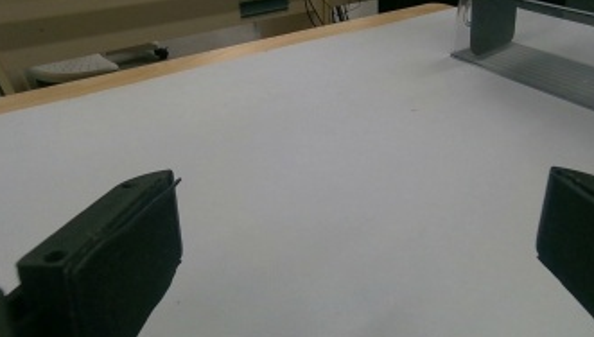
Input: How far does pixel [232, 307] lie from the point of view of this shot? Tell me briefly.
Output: Pixel [232, 307] sits about 0.180 m away.
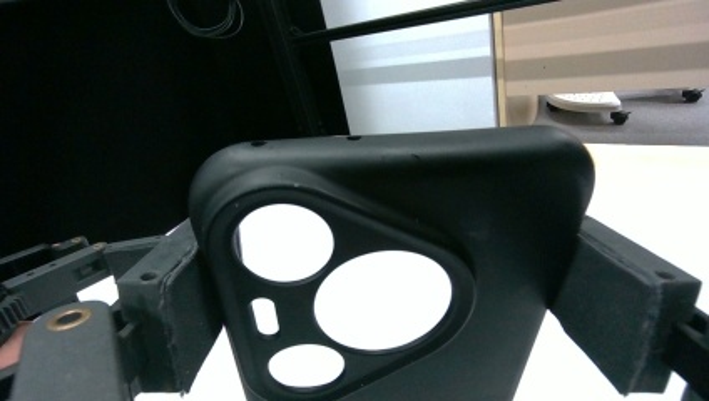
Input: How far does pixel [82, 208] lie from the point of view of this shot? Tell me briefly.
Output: Pixel [82, 208] sits about 1.169 m away.
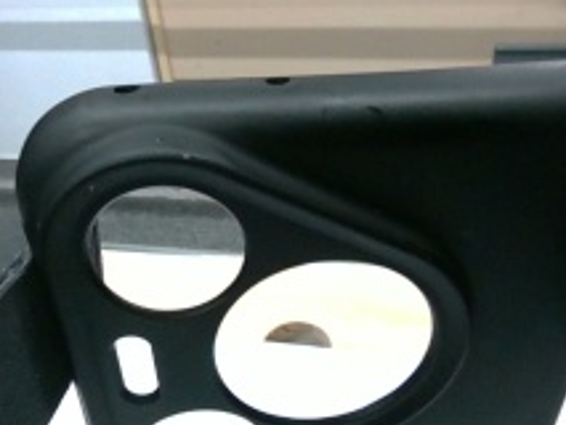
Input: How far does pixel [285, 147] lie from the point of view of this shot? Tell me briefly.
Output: Pixel [285, 147] sits about 0.067 m away.
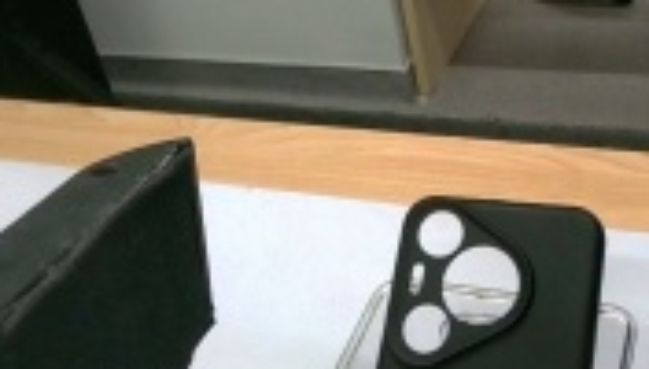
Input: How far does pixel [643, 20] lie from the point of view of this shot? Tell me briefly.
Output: Pixel [643, 20] sits about 1.801 m away.
